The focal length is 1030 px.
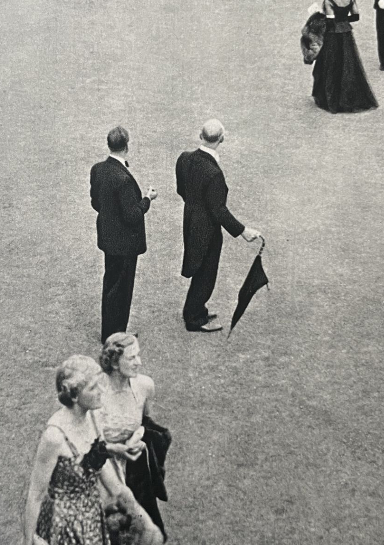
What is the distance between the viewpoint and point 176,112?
1139 cm

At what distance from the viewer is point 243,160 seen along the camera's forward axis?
1028 cm

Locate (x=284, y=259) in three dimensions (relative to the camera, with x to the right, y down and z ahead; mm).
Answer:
(753, -102, 8385)

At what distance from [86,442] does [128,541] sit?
0.59m

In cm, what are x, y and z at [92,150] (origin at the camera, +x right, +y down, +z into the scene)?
(-102, -125, 1053)

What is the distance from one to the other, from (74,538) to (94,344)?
311 cm

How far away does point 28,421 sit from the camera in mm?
6403

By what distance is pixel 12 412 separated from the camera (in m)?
6.48

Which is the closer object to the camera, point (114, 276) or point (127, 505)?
point (127, 505)

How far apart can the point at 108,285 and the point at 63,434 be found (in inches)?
115

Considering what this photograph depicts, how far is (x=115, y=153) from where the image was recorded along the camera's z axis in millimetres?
6601

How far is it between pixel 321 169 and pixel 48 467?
20.9 ft

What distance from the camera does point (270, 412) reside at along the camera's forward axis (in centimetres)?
648

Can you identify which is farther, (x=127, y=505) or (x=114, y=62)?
(x=114, y=62)

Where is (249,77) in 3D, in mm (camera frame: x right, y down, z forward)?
(692, -2345, 12320)

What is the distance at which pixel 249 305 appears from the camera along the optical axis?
7.82 metres

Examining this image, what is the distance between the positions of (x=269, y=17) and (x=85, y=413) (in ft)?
34.5

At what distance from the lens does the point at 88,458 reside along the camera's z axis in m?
4.29

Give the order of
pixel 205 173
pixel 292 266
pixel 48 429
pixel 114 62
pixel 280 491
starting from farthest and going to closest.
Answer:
1. pixel 114 62
2. pixel 292 266
3. pixel 205 173
4. pixel 280 491
5. pixel 48 429

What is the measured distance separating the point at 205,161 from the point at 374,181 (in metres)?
3.32

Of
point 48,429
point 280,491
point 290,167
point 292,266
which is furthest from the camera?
point 290,167

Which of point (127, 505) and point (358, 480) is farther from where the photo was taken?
point (358, 480)

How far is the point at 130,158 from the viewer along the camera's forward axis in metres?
10.2
